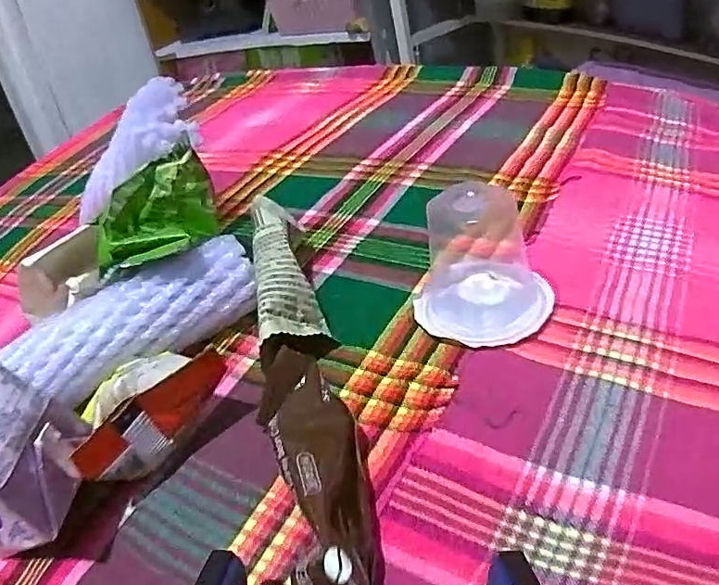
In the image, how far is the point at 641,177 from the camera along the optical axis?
0.257m

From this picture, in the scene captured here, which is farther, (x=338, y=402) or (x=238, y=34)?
(x=238, y=34)

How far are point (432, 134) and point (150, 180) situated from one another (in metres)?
0.174

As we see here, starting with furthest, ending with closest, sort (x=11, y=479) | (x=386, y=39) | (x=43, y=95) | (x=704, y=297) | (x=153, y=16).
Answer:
(x=153, y=16) → (x=43, y=95) → (x=386, y=39) → (x=704, y=297) → (x=11, y=479)

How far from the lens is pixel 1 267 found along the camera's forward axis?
0.322m

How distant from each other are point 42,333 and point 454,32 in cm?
116.6

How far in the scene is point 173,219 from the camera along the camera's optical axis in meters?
0.208

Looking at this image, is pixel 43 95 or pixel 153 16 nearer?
pixel 43 95

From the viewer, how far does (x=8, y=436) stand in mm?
121

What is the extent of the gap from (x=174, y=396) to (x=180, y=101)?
0.469 ft

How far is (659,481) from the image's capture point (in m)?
0.130

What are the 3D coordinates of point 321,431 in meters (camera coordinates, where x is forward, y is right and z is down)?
(0.141, -0.010, 0.035)

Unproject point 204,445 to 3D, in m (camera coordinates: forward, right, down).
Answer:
(0.169, -0.049, 0.046)

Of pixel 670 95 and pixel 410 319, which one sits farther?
pixel 670 95

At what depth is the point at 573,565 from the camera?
118mm

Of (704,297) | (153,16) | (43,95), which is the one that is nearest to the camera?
(704,297)

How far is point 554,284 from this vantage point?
20.1 cm

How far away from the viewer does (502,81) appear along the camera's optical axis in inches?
15.45

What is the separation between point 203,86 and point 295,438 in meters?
0.493

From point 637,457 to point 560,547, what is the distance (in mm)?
36

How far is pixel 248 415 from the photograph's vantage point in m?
0.175

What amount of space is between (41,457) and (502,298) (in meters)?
0.151

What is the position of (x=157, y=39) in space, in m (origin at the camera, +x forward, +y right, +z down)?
(1.350, -0.518, -0.697)
